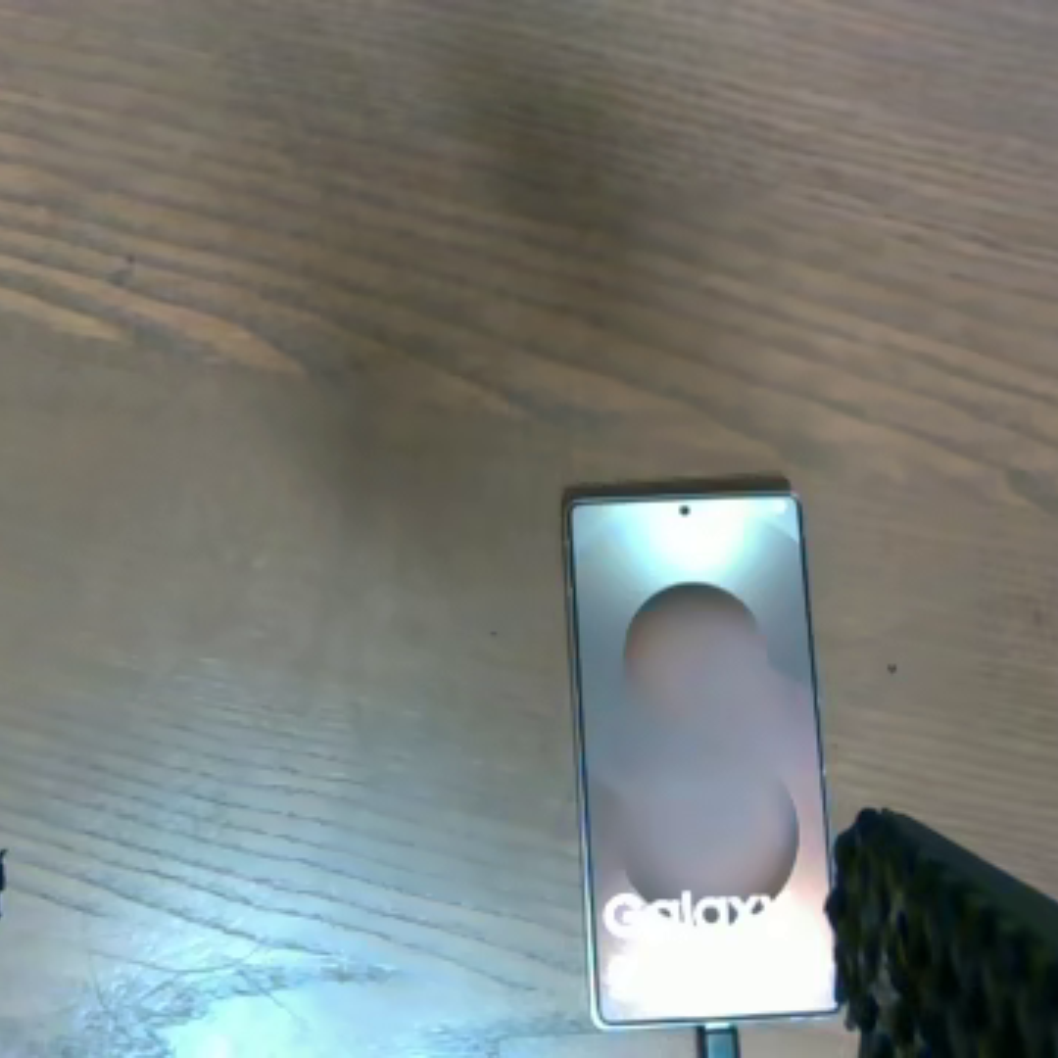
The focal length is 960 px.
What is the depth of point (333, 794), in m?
0.300
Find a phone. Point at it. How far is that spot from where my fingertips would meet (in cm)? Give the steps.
Where the fingertips would meet: at (412, 867), depth: about 9.5 cm
Phone: at (686, 553), depth: about 30.4 cm
Forward = object depth - fingertip depth = 30.4 - 9.5 = 20.9 cm
Right of the fingertips: about 8.5 cm
Down from the fingertips: about -2.6 cm
Straight-line distance = sqrt(forward^2 + right^2 + down^2) = sqrt(20.9^2 + 8.5^2 + (-2.6)^2) = 22.7 cm
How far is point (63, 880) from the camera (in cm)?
29.4
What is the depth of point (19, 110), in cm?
32.6
